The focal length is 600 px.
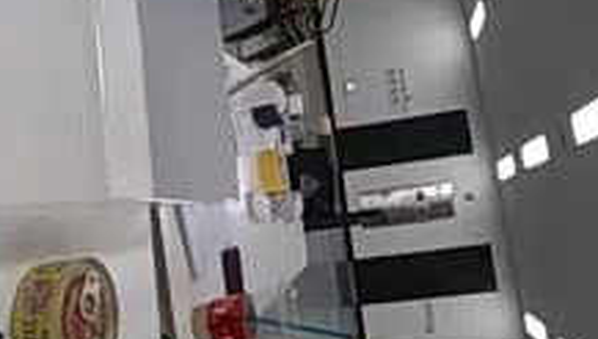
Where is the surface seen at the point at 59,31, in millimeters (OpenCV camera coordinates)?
(-129, -74, 311)

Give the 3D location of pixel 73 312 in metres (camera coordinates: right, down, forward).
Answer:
(-0.137, 0.087, 0.364)

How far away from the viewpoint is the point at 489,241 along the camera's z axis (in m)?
7.37

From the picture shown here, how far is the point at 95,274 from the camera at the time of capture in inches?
15.44

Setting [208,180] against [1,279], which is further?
[208,180]

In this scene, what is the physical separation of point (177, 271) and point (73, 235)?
486 millimetres

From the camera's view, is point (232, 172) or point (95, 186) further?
point (232, 172)

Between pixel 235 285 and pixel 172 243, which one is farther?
pixel 235 285

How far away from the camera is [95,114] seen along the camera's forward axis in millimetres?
305

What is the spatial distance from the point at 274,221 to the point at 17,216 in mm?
1249

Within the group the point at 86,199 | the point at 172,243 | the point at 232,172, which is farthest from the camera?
the point at 172,243

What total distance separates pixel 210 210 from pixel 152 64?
0.53 meters

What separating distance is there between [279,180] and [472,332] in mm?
6408

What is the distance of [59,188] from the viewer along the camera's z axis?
1.007ft

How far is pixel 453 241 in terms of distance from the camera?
24.337 feet

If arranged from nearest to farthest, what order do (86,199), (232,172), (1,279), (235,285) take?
(86,199) → (1,279) → (232,172) → (235,285)

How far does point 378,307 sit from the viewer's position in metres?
7.46

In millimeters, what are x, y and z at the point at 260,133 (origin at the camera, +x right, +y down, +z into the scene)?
(-105, -98, 1596)

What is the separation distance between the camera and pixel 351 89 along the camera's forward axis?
816.2cm

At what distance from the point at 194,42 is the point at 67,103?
28.4cm

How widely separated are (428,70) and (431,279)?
2.71 meters

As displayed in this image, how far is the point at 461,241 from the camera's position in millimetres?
7408

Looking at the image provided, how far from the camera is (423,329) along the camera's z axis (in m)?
7.38
